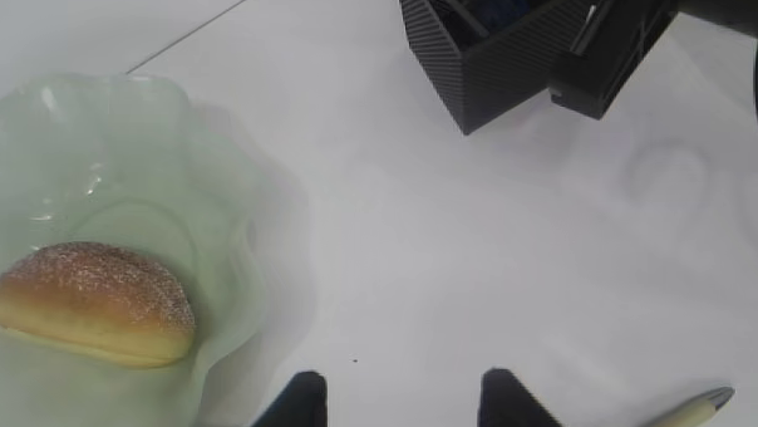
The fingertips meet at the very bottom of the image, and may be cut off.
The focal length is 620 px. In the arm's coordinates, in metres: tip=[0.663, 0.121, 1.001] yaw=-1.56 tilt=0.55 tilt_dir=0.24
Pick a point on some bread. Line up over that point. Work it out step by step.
Bread: pixel (106, 303)
Where the gripper would land: (452, 375)
Offset right in the image ≈ -0.176 m
Offset up in the image ≈ 0.037 m
Image right, in the arm's axes = (cos(yaw), sin(yaw)) = (cos(-1.56), sin(-1.56)) = (0.011, -1.000)
Image up, in the arm's axes = (-sin(yaw), cos(yaw)) = (1.000, 0.011)
Move = offset right * image right + offset up * image up = -0.176 * (0.011, -1.000) + 0.037 * (1.000, 0.011) = (0.035, 0.176) m
New position = tip + move = (0.663, 0.121) + (0.035, 0.176) = (0.698, 0.297) m
Length of the move = sqrt(0.035^2 + 0.176^2) = 0.179 m
Lined up before the move (within 0.02 m)? 0.179 >= 0.02, so no
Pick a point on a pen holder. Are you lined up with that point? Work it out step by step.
Pen holder: pixel (493, 43)
Where the gripper would land: (452, 375)
Offset right in the image ≈ 0.023 m
Offset up in the image ≈ 0.146 m
Image right, in the arm's axes = (cos(yaw), sin(yaw)) = (cos(-1.56), sin(-1.56)) = (0.011, -1.000)
Image up, in the arm's axes = (-sin(yaw), cos(yaw)) = (1.000, 0.011)
Move = offset right * image right + offset up * image up = 0.023 * (0.011, -1.000) + 0.146 * (1.000, 0.011) = (0.146, -0.021) m
New position = tip + move = (0.663, 0.121) + (0.146, -0.021) = (0.809, 0.100) m
Length of the move = sqrt(0.146^2 + (-0.021)^2) = 0.148 m
Lined up (within 0.02 m)? 0.148 >= 0.02, so no
